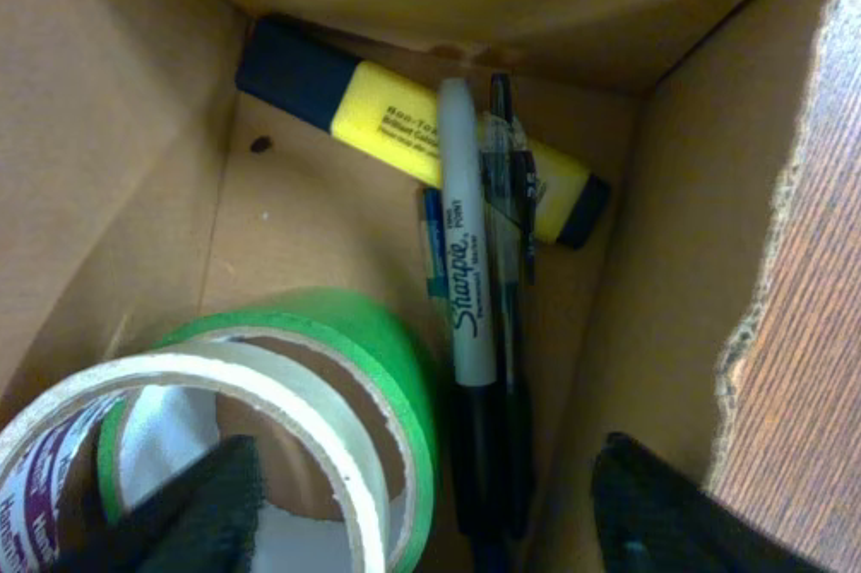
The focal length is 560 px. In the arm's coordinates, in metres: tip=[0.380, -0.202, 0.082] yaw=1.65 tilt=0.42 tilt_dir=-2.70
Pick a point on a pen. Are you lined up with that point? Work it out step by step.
Pen: at (476, 392)
Where the gripper would land: (471, 368)
Offset right in the picture ≈ 0.001 m
Offset up in the picture ≈ -0.007 m
Picture right, in the arm's axes = (cos(yaw), sin(yaw)) = (cos(1.65), sin(1.65)) = (-0.079, 0.997)
Picture up, in the arm's axes = (-sin(yaw), cos(yaw)) = (-0.997, -0.079)
Move = offset right · picture right + offset up · picture up = 0.001 · (-0.079, 0.997) + (-0.007) · (-0.997, -0.079) = (0.007, 0.002) m
Goal = tip + move = (0.380, -0.202) + (0.007, 0.002) = (0.387, -0.200) m
Length of the move = √(0.007² + 0.002²) = 0.007 m
Lined up (within 0.02 m)? 0.007 < 0.02, so yes
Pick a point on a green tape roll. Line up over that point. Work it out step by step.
Green tape roll: at (331, 317)
Where the gripper would land: (471, 368)
Offset right in the picture ≈ -0.035 m
Offset up in the picture ≈ 0.017 m
Picture right, in the arm's axes = (cos(yaw), sin(yaw)) = (cos(1.65), sin(1.65)) = (-0.079, 0.997)
Picture up, in the arm's axes = (-sin(yaw), cos(yaw)) = (-0.997, -0.079)
Move = offset right · picture right + offset up · picture up = -0.035 · (-0.079, 0.997) + 0.017 · (-0.997, -0.079) = (-0.014, -0.036) m
Goal = tip + move = (0.380, -0.202) + (-0.014, -0.036) = (0.366, -0.238) m
Length of the move = √((-0.014)² + (-0.036)²) = 0.039 m
Lined up already (within 0.02 m)? 0.039 ≥ 0.02, so no
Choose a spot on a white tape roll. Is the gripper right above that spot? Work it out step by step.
White tape roll: at (240, 370)
Where the gripper would land: (471, 368)
Offset right in the picture ≈ -0.041 m
Offset up in the picture ≈ 0.010 m
Picture right, in the arm's axes = (cos(yaw), sin(yaw)) = (cos(1.65), sin(1.65)) = (-0.079, 0.997)
Picture up, in the arm's axes = (-sin(yaw), cos(yaw)) = (-0.997, -0.079)
Move = offset right · picture right + offset up · picture up = -0.041 · (-0.079, 0.997) + 0.010 · (-0.997, -0.079) = (-0.007, -0.042) m
Goal = tip + move = (0.380, -0.202) + (-0.007, -0.042) = (0.373, -0.244) m
Length of the move = √((-0.007)² + (-0.042)²) = 0.043 m
Lined up (within 0.02 m)? 0.043 ≥ 0.02, so no
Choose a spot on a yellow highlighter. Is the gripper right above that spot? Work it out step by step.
Yellow highlighter: at (312, 79)
Where the gripper would land: (471, 368)
Offset right in the picture ≈ -0.053 m
Offset up in the picture ≈ 0.086 m
Picture right, in the arm's axes = (cos(yaw), sin(yaw)) = (cos(1.65), sin(1.65)) = (-0.079, 0.997)
Picture up, in the arm's axes = (-sin(yaw), cos(yaw)) = (-0.997, -0.079)
Move = offset right · picture right + offset up · picture up = -0.053 · (-0.079, 0.997) + 0.086 · (-0.997, -0.079) = (-0.082, -0.060) m
Goal = tip + move = (0.380, -0.202) + (-0.082, -0.060) = (0.298, -0.262) m
Length of the move = √((-0.082)² + (-0.060)²) = 0.102 m
Lined up (within 0.02 m)? 0.102 ≥ 0.02, so no
